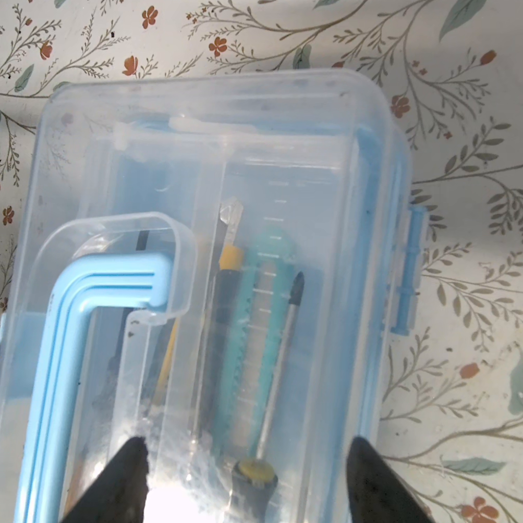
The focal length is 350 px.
What does the arm have to do, in the gripper's frame, to bring its fingertips to the handle @ (67, 332)? (in centimeters) No need to be exact. Answer in a sentence.
Your fingertips get to the handle @ (67, 332) if you move the hand 6 cm left, 1 cm up and 4 cm forward.

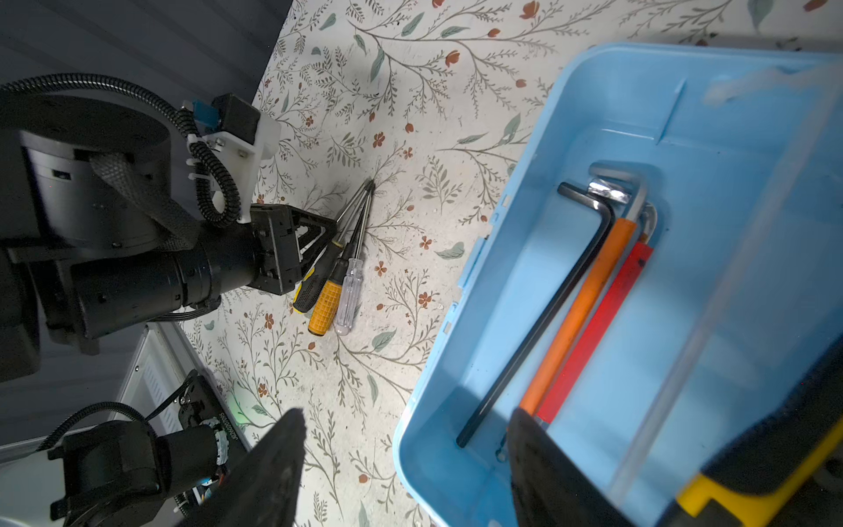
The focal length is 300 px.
What does the arm have to do, in the gripper's frame, to bring its fingertips to the box @ (593, 114)? (in centimeters) No need to be exact. Answer in a sentence.
Your fingertips get to the box @ (593, 114) if you move the hand 13 cm right, 8 cm up and 16 cm forward.

